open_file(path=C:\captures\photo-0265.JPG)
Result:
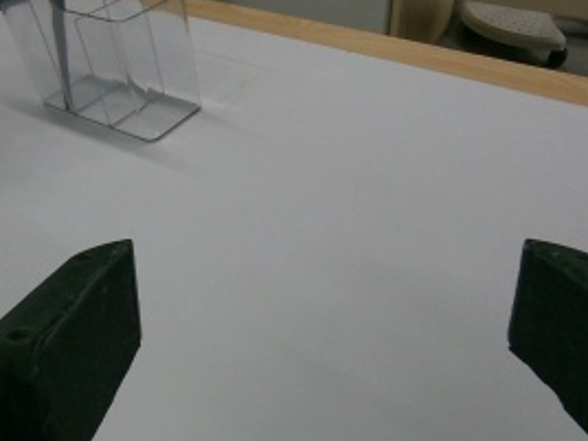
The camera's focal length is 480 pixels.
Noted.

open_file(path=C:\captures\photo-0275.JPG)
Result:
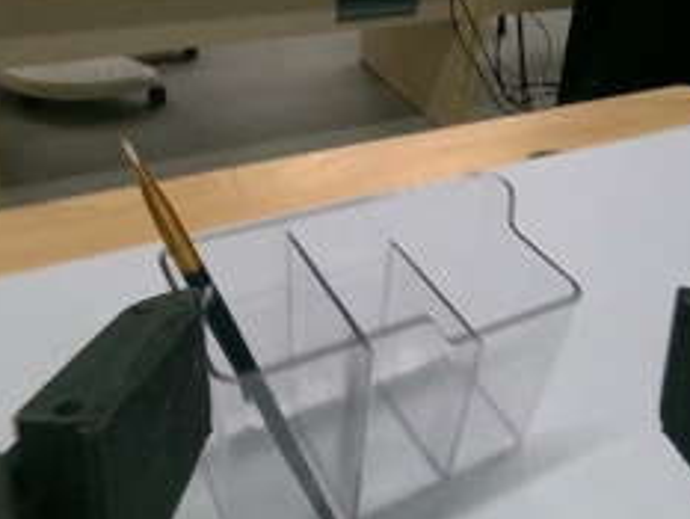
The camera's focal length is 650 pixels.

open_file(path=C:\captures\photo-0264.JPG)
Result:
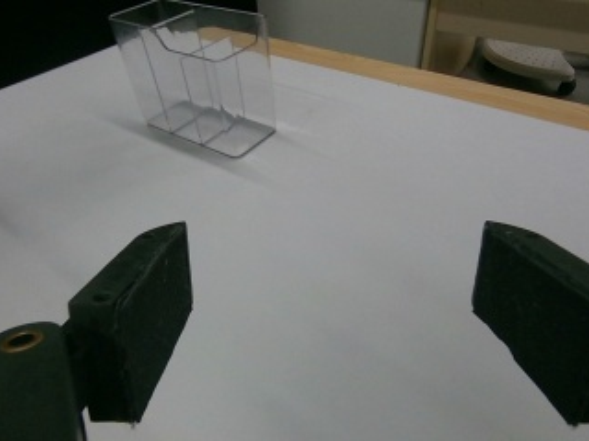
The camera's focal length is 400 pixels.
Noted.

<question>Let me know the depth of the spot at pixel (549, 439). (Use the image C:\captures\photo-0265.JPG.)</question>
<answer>The depth is 182 millimeters.</answer>
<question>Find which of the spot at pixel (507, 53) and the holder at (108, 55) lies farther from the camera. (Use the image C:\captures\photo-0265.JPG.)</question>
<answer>That would be the spot at pixel (507, 53).</answer>
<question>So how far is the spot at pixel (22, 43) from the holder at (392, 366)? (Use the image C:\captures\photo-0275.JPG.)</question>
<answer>roughly 1280 millimeters</answer>
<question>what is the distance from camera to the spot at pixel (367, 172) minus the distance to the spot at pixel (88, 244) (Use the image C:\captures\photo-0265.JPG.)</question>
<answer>Looks like 43 millimeters.</answer>
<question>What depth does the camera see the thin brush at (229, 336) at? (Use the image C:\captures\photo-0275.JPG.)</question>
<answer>I'd say 186 millimeters.</answer>
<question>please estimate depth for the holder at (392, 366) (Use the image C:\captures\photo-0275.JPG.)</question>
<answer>Its depth is about 188 millimeters.</answer>
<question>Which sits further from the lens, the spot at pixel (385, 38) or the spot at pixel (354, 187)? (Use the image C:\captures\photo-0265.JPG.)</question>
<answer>Looks like the spot at pixel (385, 38).</answer>
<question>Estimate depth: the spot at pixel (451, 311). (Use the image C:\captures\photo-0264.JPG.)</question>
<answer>Maybe 221 millimeters.</answer>
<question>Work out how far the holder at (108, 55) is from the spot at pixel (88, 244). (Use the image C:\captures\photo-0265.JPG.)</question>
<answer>Roughly 122 millimeters in a straight line.</answer>
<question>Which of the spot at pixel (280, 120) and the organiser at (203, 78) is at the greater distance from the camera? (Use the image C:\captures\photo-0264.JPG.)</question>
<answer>The spot at pixel (280, 120) is deeper.</answer>
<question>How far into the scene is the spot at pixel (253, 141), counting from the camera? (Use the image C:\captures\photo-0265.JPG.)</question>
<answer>Maybe 336 millimeters.</answer>
